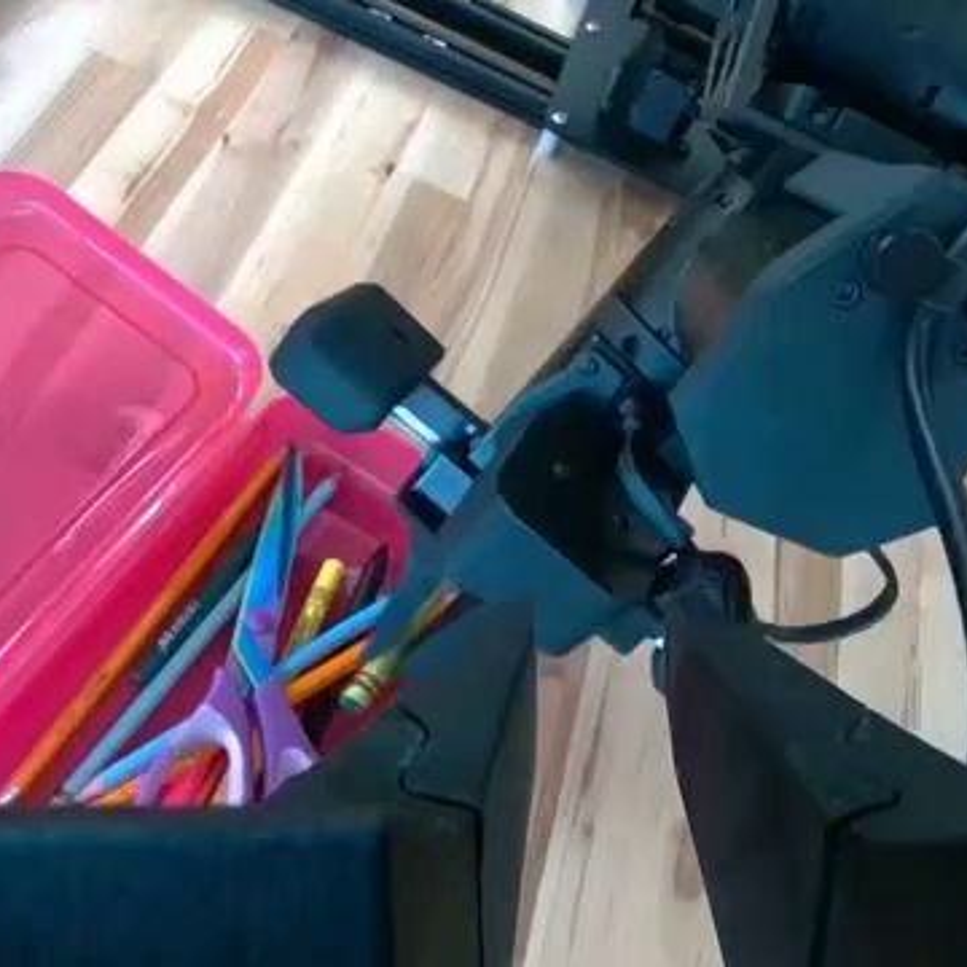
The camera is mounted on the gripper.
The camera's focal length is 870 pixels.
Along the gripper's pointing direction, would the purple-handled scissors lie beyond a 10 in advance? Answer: nope
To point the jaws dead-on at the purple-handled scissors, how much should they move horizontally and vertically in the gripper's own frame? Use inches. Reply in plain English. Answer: Just 4.5 in to the left and 4.9 in down.
